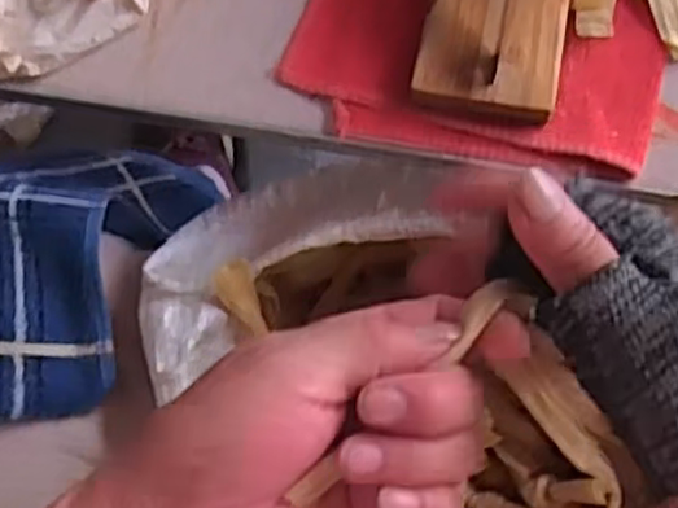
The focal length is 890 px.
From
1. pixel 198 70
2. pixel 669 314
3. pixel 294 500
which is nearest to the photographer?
pixel 669 314

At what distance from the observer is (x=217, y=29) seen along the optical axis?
0.405m

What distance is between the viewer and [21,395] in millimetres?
401

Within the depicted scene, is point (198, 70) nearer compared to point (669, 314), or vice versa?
point (669, 314)

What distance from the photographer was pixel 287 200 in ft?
1.531

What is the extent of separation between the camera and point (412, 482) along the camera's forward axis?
26.8cm

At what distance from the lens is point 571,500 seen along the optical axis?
460mm

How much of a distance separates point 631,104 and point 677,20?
4.6 centimetres

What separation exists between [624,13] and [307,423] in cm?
23.3

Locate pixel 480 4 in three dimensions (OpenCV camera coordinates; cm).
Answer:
(6.1, -10.7, 37.3)

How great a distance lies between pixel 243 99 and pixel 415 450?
0.618ft

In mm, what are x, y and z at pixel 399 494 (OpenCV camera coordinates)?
(19, 71, 267)

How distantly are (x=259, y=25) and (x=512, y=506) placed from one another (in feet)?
0.917

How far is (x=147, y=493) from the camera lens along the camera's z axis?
26.7 cm

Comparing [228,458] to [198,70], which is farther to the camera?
[198,70]

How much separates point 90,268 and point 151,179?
112 millimetres

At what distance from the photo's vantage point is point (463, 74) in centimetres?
36.4

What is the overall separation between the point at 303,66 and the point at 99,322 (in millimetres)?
143

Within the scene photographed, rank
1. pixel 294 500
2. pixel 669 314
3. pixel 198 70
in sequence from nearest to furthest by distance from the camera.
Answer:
pixel 669 314 → pixel 294 500 → pixel 198 70

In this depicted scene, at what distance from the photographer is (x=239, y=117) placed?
391 millimetres

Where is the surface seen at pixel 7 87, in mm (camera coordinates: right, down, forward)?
(-139, -72, 404)

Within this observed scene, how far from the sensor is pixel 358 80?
1.255 ft

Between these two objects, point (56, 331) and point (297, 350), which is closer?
point (297, 350)
